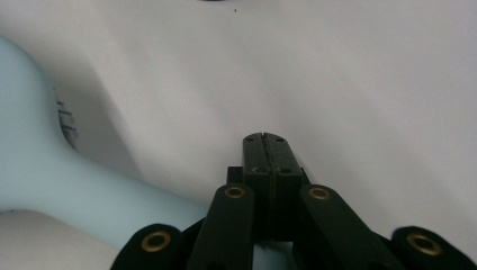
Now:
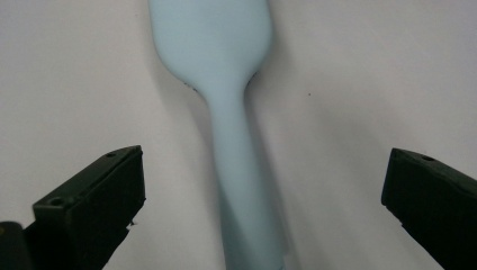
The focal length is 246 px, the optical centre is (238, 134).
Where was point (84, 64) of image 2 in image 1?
out of view
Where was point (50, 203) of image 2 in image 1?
on the gripper
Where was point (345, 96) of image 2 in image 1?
hidden
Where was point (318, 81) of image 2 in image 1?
[184, 173]
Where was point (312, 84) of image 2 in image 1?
[173, 180]
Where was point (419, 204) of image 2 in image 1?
on the gripper
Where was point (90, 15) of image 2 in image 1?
out of view
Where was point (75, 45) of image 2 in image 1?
out of view
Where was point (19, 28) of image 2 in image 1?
out of view
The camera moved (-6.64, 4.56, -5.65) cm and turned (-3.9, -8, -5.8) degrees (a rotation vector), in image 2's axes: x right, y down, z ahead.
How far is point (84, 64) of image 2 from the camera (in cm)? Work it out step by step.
In image 1: out of view, so can't triangulate
Depth ≈ 17.8 cm
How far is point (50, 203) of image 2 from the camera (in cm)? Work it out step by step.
In image 1: it moves with the camera, so can't triangulate
Depth ≈ 5.6 cm
